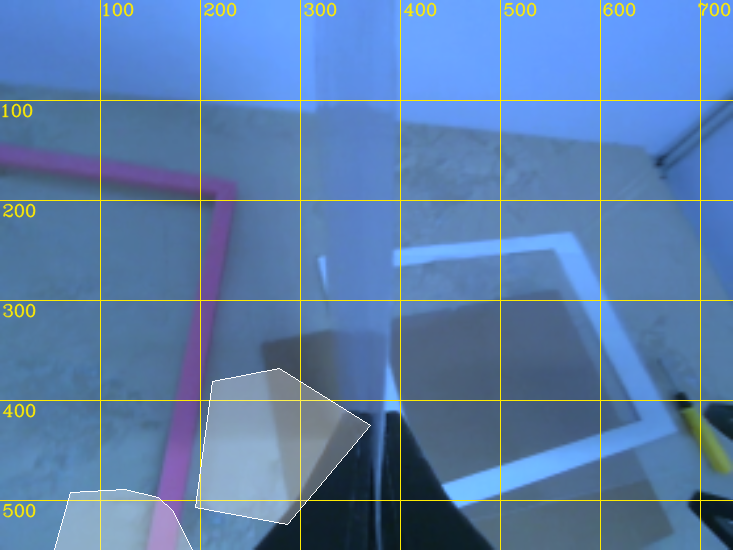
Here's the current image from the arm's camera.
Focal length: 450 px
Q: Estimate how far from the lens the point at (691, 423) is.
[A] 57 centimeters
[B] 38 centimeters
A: A
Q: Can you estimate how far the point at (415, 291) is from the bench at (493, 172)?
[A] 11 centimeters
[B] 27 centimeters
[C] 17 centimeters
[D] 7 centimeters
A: B
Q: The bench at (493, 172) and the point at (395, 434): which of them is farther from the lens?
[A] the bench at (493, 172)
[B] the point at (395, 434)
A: A
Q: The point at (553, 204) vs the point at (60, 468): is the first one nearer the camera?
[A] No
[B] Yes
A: A
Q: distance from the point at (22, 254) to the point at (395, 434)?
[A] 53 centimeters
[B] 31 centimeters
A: A
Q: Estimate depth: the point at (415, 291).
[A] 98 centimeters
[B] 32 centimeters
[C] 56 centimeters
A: C
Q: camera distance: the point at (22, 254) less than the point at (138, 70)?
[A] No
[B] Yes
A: B
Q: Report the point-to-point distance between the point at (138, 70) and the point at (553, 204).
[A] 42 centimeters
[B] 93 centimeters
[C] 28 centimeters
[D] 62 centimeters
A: D
